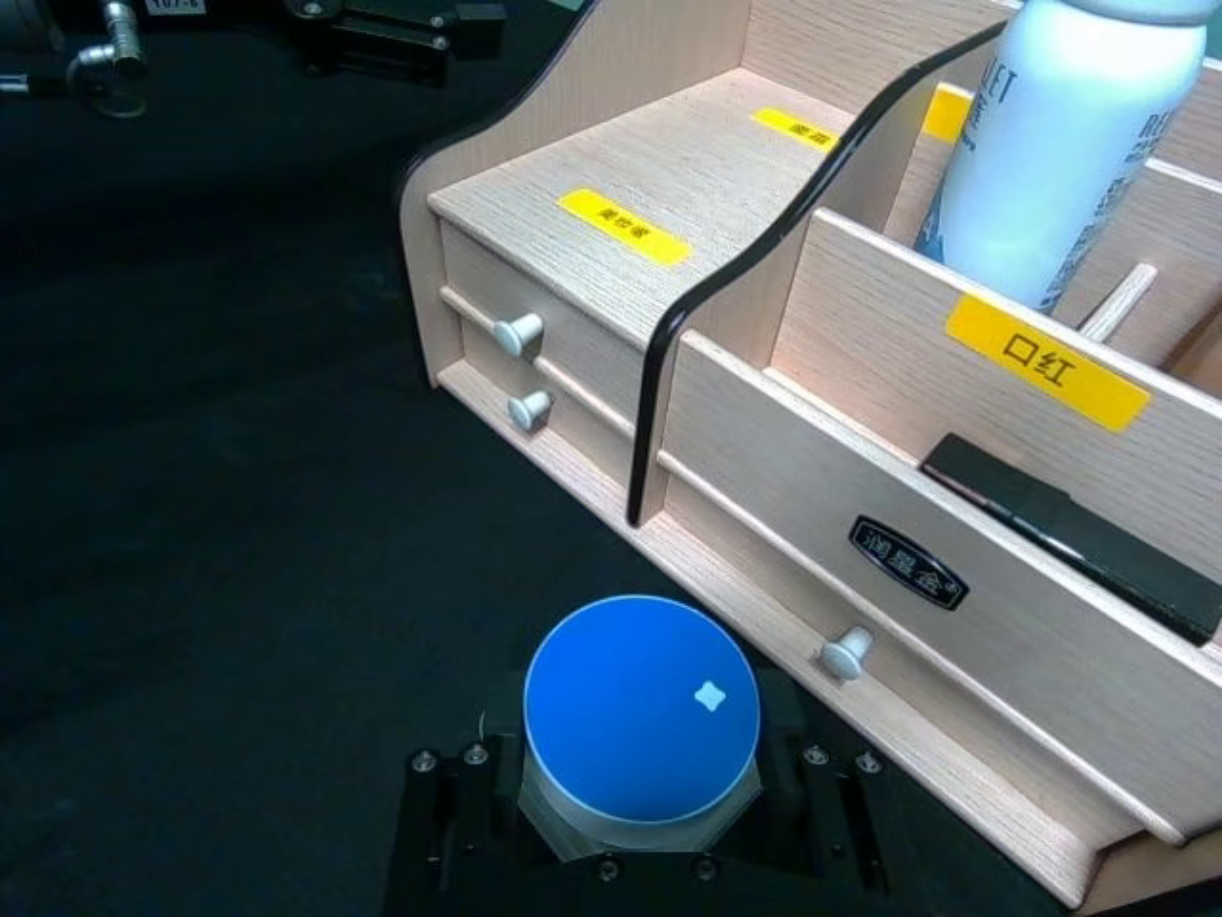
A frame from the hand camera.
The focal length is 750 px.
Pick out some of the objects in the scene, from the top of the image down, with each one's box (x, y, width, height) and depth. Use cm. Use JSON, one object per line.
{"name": "wooden desk organizer", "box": [401, 0, 821, 906], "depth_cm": 23.0}
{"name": "light blue bottle", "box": [915, 0, 307, 311], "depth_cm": 16.8}

